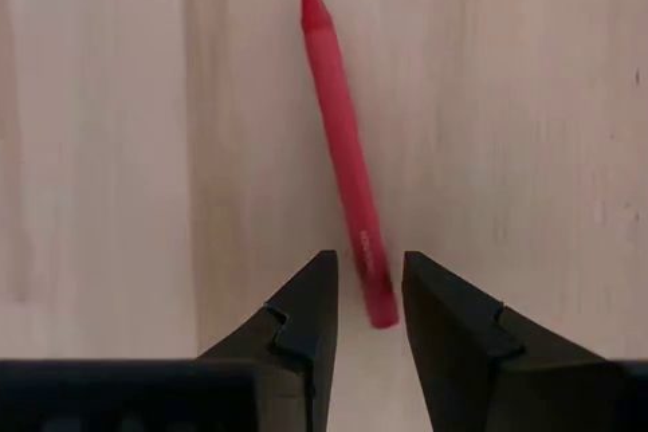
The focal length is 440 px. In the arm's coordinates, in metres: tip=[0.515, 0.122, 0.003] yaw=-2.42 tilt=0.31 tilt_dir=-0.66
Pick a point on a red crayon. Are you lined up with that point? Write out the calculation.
Red crayon: pixel (344, 150)
Where the gripper would land: (376, 266)
Error right in the picture ≈ -0.008 m
Error up in the picture ≈ 0.029 m
Picture right, in the arm's axes = (cos(yaw), sin(yaw)) = (cos(-2.42), sin(-2.42)) = (-0.751, -0.661)
Picture up, in the arm's axes = (-sin(yaw), cos(yaw)) = (0.661, -0.751)
Move = error right * picture right + error up * picture up = -0.008 * (-0.751, -0.661) + 0.029 * (0.661, -0.751) = (0.025, -0.016) m
New position = tip + move = (0.515, 0.122) + (0.025, -0.016) = (0.540, 0.106) m
Length of the move = sqrt(0.025^2 + (-0.016)^2) = 0.030 m
Lined up (within 0.02 m)? 0.030 >= 0.02, so no
